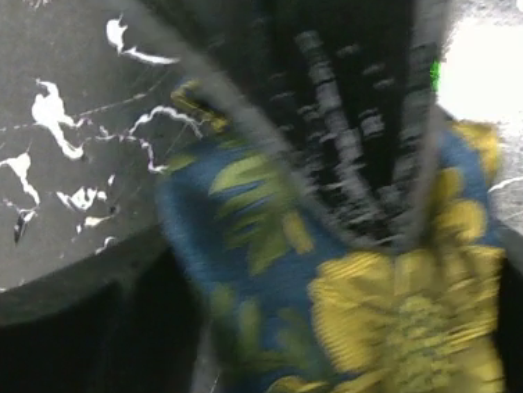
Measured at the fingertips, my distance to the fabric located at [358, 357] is 0.07 m.
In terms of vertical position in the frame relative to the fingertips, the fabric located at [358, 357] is further down.
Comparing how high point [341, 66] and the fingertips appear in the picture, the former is higher.
